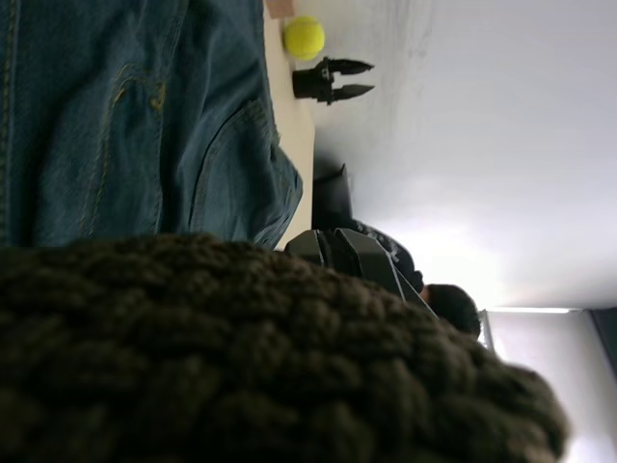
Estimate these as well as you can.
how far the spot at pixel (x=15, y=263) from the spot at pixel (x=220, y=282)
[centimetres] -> 3.3 centimetres
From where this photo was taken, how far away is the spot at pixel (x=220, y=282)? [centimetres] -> 6.4 centimetres
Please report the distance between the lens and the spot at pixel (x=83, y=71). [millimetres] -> 142 millimetres
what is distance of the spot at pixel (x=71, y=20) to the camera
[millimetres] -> 138 millimetres
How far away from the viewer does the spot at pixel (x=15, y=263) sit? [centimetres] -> 6.1 centimetres
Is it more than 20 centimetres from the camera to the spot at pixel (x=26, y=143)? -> no
